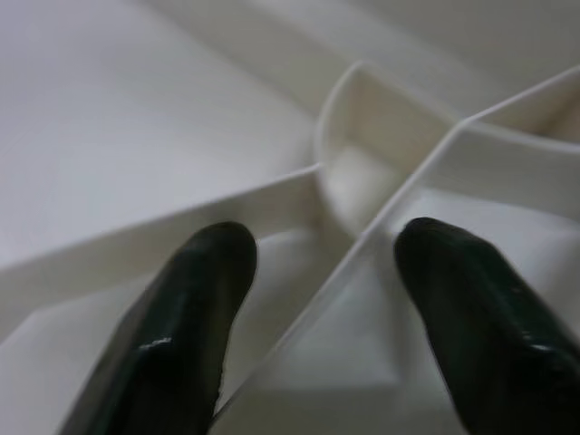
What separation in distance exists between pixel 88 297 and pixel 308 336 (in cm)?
6.4

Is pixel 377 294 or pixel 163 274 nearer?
pixel 163 274

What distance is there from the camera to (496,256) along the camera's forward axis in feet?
0.23

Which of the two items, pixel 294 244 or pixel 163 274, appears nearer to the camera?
pixel 163 274

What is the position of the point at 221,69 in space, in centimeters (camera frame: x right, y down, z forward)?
(-3.0, -6.3, 15.6)

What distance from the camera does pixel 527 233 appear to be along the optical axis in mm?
108

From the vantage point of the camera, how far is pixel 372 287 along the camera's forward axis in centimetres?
10.1

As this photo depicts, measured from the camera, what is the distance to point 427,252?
0.08 meters

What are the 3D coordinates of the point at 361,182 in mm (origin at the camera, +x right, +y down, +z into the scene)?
(22, -11, 120)

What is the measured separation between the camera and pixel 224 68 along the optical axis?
0.16 metres

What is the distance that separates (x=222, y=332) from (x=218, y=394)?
0.047 ft

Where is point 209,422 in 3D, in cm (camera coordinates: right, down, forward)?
(-1.6, 3.9, 7.0)

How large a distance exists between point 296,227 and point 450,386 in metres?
0.06

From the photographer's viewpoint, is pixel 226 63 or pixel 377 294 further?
pixel 226 63

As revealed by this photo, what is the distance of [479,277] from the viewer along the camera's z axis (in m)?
0.07

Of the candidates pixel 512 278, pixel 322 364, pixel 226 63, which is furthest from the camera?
pixel 226 63

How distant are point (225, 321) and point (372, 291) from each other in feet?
0.14

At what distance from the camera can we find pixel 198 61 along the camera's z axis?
0.16 m

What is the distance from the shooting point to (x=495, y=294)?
0.206ft

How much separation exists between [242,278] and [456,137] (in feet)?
0.21

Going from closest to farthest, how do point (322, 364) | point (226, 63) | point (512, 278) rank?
point (512, 278) < point (322, 364) < point (226, 63)

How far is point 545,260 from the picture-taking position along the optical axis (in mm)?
106
